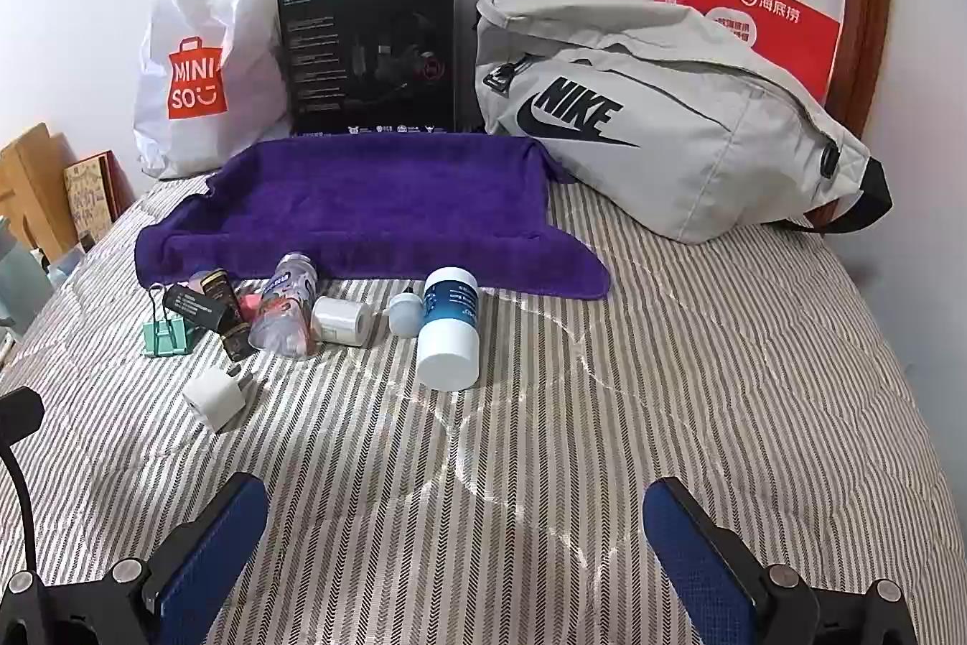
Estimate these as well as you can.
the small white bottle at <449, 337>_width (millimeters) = 32
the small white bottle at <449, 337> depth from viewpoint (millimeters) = 244
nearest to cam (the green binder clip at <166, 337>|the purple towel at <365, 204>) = green binder clip
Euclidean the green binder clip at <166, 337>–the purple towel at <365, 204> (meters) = 0.219
